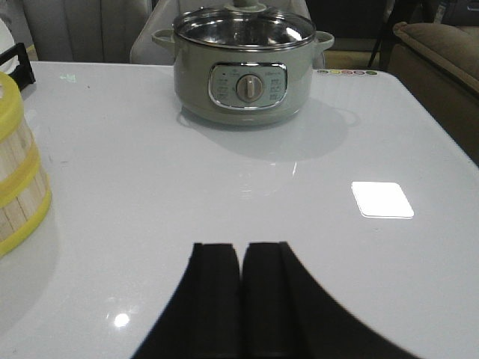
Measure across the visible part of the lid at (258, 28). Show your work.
Real size ~ 22.7 cm
Edge pixels: (174, 27), (314, 29)
Size in pixels = sqrt((314 - 174)**2 + (29 - 27)**2) = 140 px
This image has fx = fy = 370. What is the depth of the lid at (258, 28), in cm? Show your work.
Depth = focal length * real size / size in pixels = 370 * 22.7 / 140 = 60.0 cm
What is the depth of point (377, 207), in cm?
46.7
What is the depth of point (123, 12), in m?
1.326
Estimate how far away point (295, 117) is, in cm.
66.2
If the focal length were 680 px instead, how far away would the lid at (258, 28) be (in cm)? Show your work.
Depth = focal length * real size / size in pixels = 680 * 22.7 / 140 = 110.3 cm
